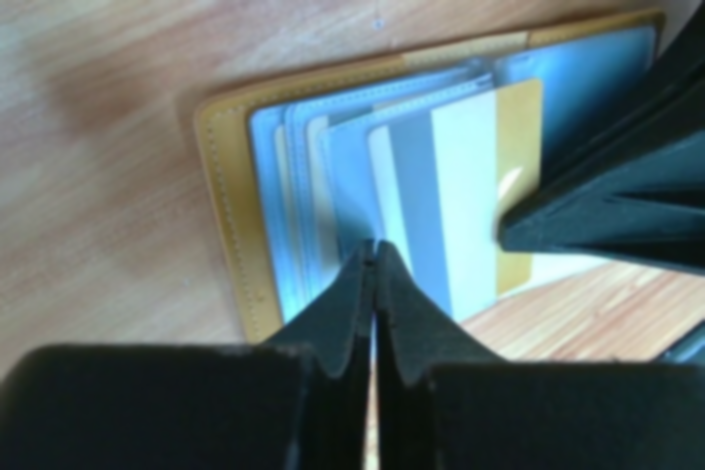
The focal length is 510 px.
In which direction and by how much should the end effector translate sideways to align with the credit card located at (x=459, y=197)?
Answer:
2.6 centimeters right
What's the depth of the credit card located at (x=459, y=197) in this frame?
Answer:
15.7 centimeters
